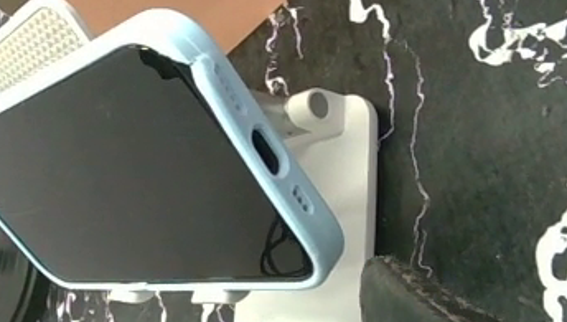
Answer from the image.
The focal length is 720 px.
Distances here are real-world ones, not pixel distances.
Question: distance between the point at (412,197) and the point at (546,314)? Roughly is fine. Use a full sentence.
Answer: As the crow flies, the point at (412,197) to the point at (546,314) is 6 cm.

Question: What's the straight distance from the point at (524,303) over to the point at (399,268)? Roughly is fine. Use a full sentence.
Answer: Going straight from the point at (524,303) to the point at (399,268) covers 8 cm.

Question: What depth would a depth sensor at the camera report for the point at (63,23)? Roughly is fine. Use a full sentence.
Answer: Measured from the camera, the point at (63,23) is 18 cm away.

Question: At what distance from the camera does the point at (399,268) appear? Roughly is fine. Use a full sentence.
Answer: The photo places the point at (399,268) at a depth of 14 cm.

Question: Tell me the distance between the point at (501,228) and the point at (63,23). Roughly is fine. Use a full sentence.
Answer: Measured point to point, the point at (501,228) and the point at (63,23) are 13 cm apart.

